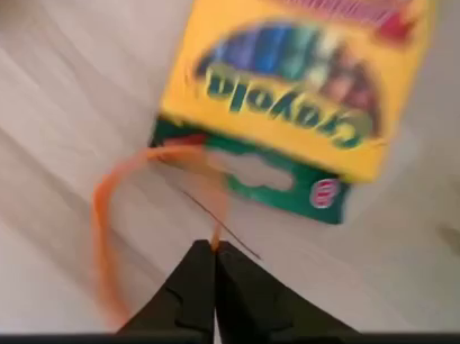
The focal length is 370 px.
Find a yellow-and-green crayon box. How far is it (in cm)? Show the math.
Pixel: (297, 65)
Edge pixels: (190, 19), (407, 94)
Size in the image = sqrt((407 - 190)^2 + (94 - 19)^2) = 230 px
Physical size ≈ 7.0 cm
Distance = focal length * physical size / size in the image = 370 * 7.0 / 230 = 11.3 cm
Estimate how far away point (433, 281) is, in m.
0.131
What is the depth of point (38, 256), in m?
0.130
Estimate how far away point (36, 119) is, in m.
0.123
